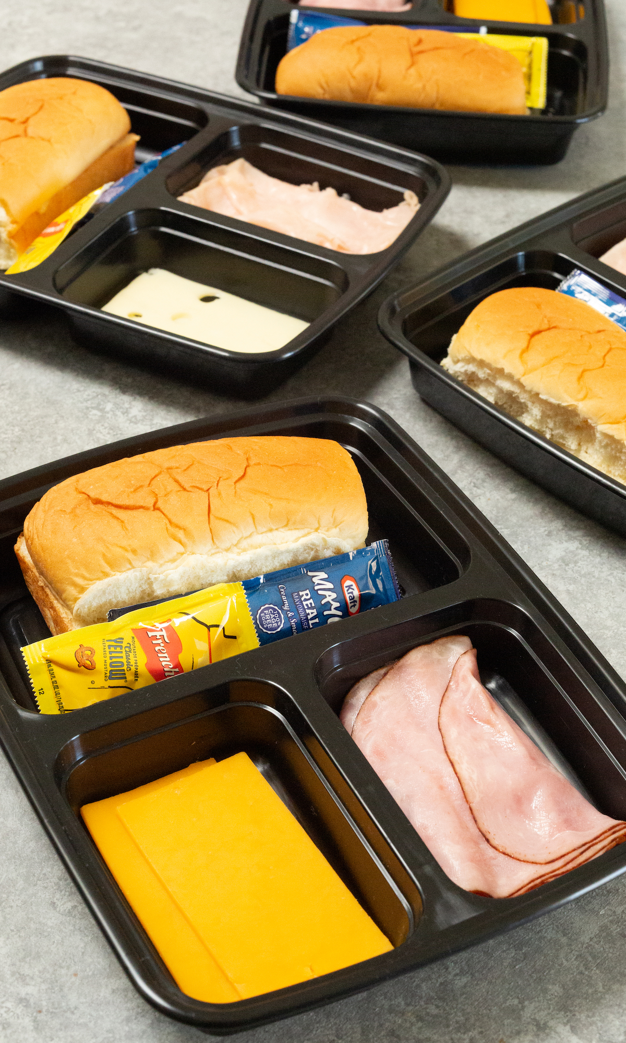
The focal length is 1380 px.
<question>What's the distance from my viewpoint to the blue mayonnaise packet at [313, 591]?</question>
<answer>53.2 centimeters</answer>
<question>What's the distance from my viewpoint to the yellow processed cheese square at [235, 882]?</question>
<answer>46.9 centimeters</answer>
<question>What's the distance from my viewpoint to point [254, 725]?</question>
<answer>51.5 centimeters</answer>
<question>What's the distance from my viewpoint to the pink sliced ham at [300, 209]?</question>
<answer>73.3 centimeters</answer>
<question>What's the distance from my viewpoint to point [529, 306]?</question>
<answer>63.5 centimeters</answer>
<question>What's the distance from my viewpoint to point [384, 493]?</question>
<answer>58.9 centimeters</answer>
